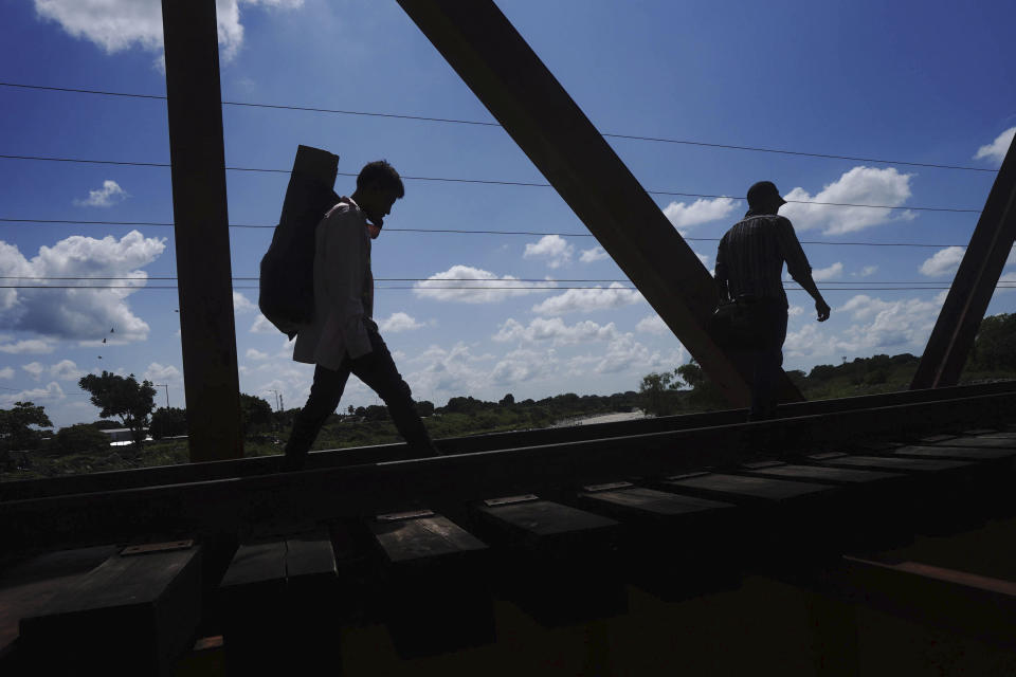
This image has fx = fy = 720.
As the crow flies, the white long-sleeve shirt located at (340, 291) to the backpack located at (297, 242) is 0.3 meters.
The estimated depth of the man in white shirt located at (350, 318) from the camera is 3.4 meters.
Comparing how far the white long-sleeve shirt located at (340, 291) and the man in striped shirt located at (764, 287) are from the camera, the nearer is the white long-sleeve shirt.
